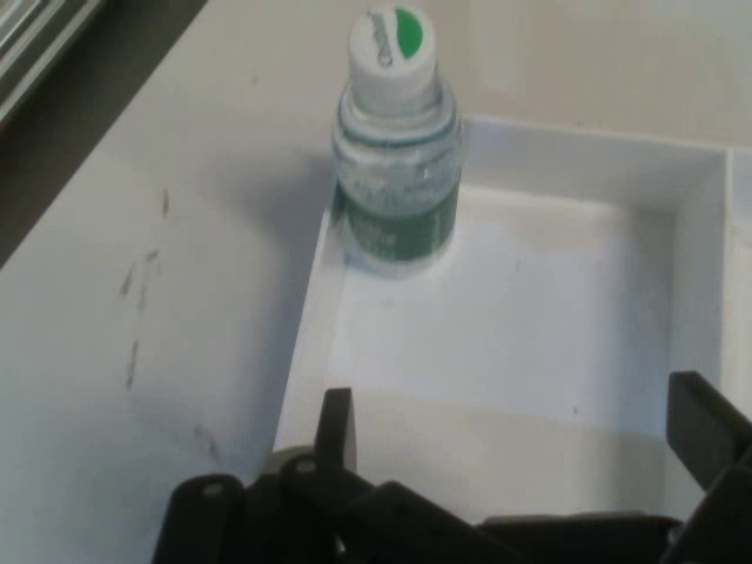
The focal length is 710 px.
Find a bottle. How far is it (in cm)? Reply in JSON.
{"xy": [397, 123], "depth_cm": 29.0}
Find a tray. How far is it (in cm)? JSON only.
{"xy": [508, 369], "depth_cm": 40.1}
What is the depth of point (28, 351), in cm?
41.5
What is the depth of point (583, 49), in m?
0.466
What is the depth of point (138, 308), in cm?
42.2
